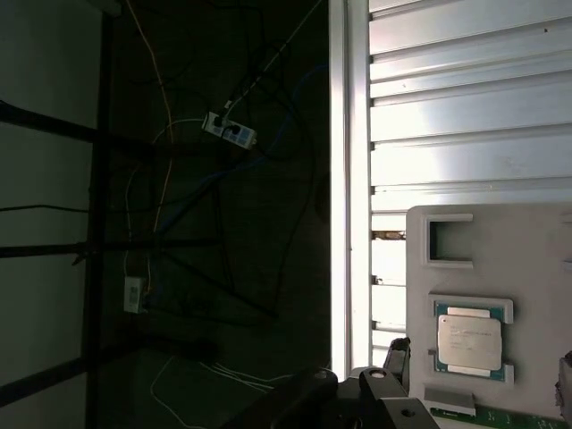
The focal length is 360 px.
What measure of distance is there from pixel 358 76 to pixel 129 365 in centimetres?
160.1

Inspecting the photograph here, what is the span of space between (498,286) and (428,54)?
18.4 cm

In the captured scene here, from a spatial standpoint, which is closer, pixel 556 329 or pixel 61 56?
pixel 556 329

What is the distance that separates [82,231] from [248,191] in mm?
761

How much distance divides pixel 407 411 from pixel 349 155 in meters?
0.242

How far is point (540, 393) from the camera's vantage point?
0.773ft

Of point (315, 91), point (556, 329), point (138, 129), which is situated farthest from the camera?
point (138, 129)

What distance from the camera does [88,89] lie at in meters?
1.478

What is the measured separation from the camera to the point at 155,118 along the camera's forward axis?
1.494 m

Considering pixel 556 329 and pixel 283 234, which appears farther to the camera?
pixel 283 234

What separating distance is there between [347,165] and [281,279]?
3.112ft

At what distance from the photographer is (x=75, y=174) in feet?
4.650

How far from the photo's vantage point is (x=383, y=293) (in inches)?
11.44

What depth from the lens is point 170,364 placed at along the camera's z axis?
143.0cm

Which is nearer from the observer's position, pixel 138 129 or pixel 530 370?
pixel 530 370

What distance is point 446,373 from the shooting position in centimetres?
26.2

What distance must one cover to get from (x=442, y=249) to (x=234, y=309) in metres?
1.113

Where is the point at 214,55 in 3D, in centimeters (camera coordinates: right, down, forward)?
(-27.2, -64.1, 136.5)

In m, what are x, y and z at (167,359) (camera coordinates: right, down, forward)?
(-0.475, 0.564, 1.435)

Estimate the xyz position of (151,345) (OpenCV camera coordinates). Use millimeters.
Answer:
(-555, 519, 1474)

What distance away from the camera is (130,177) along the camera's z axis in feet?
5.144

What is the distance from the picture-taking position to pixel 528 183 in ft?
0.810

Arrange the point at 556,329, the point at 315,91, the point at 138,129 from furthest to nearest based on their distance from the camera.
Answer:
1. the point at 138,129
2. the point at 315,91
3. the point at 556,329
